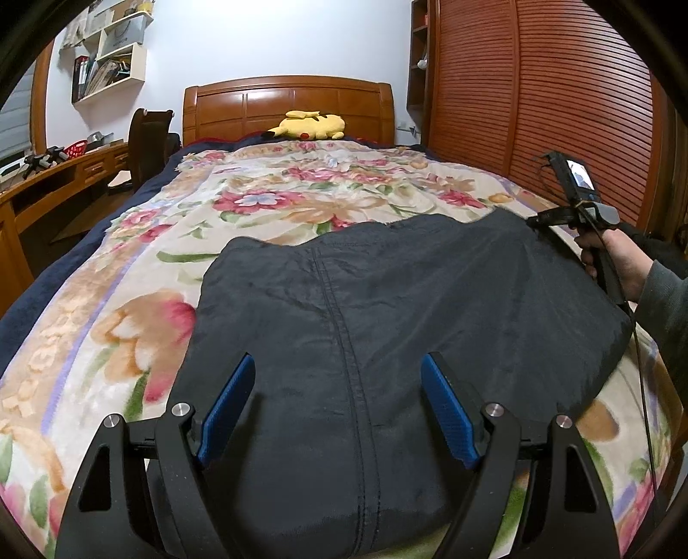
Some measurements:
**Find which of the surface at (418, 127) and the surface at (301, 168) lies farther from the camera. Answer in a sentence.**
As for the surface at (418, 127) and the surface at (301, 168), the farther away is the surface at (418, 127).

**Tell me if the surface at (474, 297) is nearer to the camera than 0.096 m. Write 1 for yes and 0 for no.**
0

**Which is nearer to us in this shot, the surface at (268, 387) or the surface at (510, 158)? Answer in a sentence.**
Comparing the surface at (268, 387) with the surface at (510, 158), the nearer to the camera is the surface at (268, 387).

